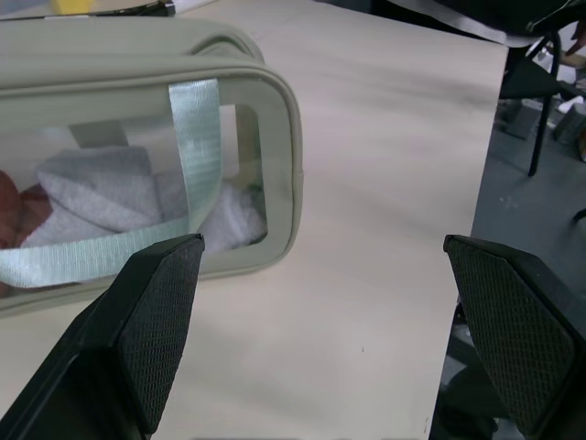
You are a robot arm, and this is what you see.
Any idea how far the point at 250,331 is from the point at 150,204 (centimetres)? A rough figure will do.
11 centimetres.
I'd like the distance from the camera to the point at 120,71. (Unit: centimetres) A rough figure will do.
17 centimetres.
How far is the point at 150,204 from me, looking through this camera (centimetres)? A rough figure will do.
26 centimetres.
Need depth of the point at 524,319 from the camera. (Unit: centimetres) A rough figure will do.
7 centimetres.
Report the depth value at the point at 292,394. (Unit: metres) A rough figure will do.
0.22 metres.
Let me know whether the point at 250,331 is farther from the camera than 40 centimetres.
No.
